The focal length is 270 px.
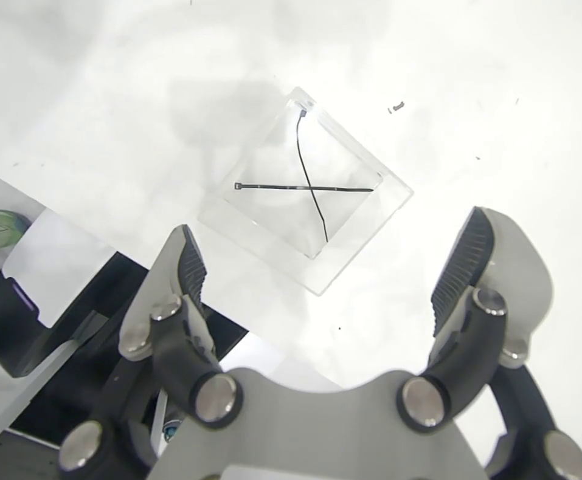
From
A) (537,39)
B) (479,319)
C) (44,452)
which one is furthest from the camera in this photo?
(44,452)

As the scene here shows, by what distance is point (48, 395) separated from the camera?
1.842 feet

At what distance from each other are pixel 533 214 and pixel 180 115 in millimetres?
287

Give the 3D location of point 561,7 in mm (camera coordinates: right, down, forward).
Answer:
(184, -157, 145)

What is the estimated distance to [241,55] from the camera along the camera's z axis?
162mm

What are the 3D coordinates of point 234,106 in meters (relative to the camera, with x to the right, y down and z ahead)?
(-0.036, -0.089, 0.174)

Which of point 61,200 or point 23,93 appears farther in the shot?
point 61,200

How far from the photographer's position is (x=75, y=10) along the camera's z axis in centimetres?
15.4

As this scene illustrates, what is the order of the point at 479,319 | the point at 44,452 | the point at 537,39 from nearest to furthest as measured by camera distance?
the point at 479,319
the point at 537,39
the point at 44,452

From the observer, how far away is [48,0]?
0.15 m

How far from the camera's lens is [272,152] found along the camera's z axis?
18.7 cm

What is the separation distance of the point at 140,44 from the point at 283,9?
88mm

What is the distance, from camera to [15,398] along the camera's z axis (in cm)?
44.6

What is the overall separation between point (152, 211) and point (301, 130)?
0.394 feet

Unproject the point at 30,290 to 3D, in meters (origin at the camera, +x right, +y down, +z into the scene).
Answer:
(-0.507, 0.092, 0.619)

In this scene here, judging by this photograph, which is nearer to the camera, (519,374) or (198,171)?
(519,374)

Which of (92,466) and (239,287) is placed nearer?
(92,466)

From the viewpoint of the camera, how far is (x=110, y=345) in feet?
1.99

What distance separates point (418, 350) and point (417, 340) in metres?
0.01

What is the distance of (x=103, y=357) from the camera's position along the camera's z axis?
23.50 inches

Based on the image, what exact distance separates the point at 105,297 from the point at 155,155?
0.64m

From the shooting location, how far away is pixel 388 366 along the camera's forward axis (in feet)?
0.89

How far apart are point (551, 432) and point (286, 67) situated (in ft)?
0.65
